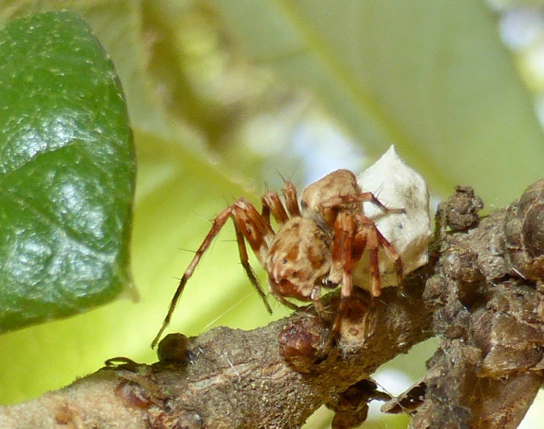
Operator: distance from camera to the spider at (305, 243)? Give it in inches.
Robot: 2.3 in
